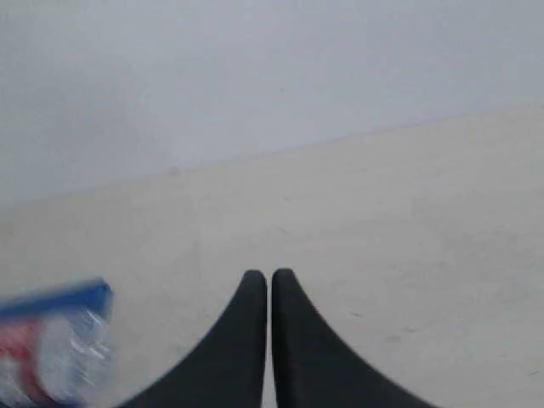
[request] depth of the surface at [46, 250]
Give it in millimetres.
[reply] The depth is 586 mm.
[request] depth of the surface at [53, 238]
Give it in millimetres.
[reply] The depth is 612 mm.
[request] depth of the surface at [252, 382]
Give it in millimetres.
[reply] The depth is 65 mm.
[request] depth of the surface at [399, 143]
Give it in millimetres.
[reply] The depth is 670 mm.
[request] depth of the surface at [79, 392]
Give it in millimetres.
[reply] The depth is 366 mm.
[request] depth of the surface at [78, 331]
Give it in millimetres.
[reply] The depth is 431 mm.
